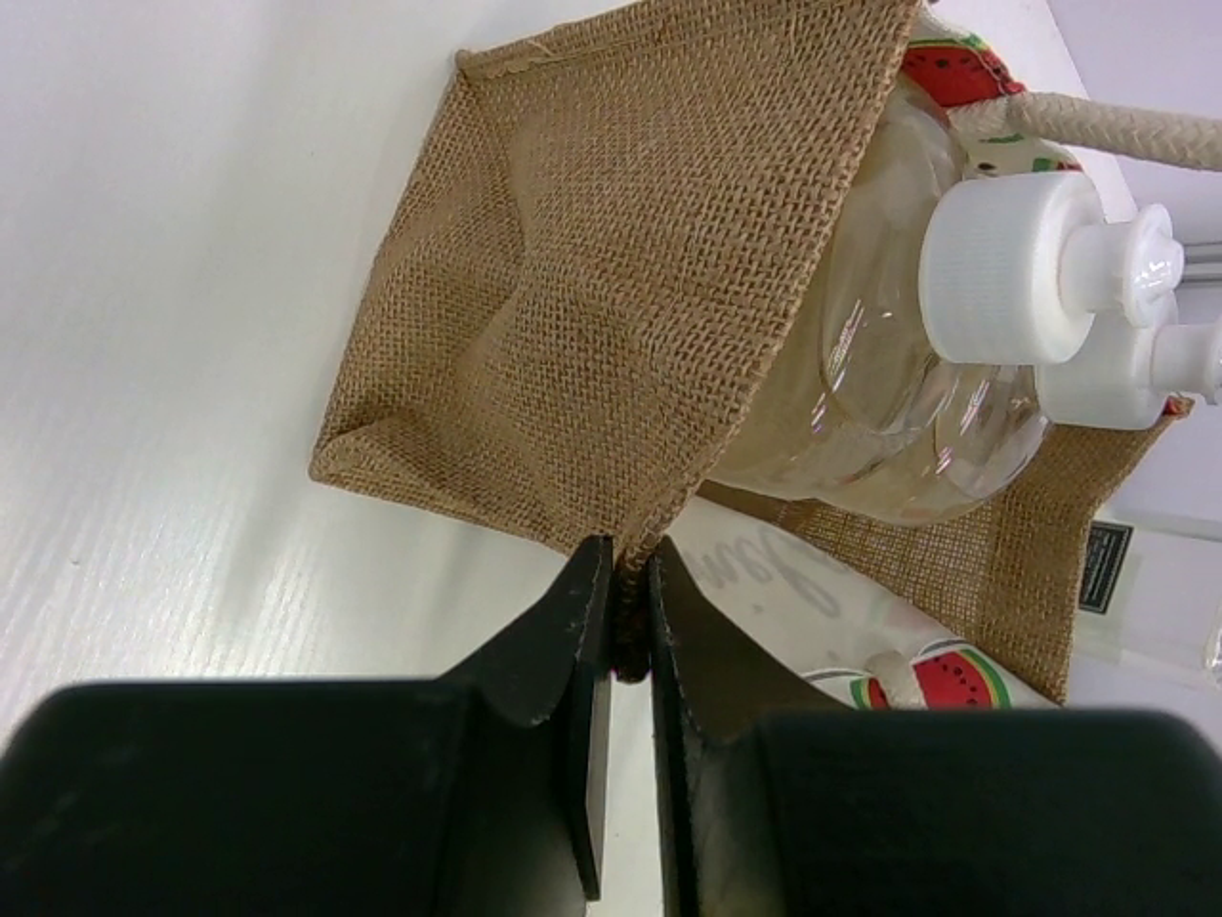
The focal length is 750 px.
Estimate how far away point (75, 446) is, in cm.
18.0
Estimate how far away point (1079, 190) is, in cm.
11.2
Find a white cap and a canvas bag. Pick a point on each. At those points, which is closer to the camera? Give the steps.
White cap: pixel (1024, 258), depth ≈ 11.0 cm
Canvas bag: pixel (596, 262), depth ≈ 15.0 cm
Depths: 11.0 < 15.0
Answer: white cap
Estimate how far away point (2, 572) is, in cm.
17.4
